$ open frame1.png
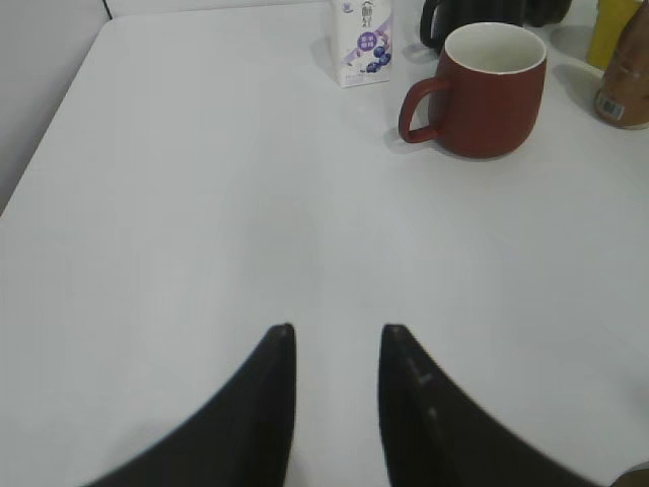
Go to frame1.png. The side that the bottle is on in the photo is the right.
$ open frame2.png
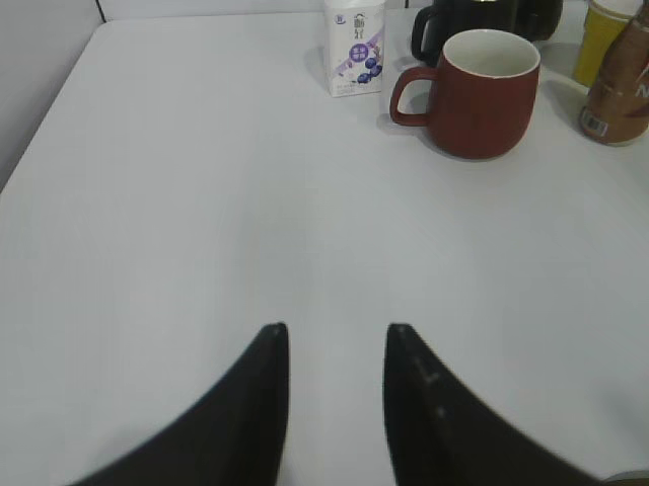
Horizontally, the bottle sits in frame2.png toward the right.
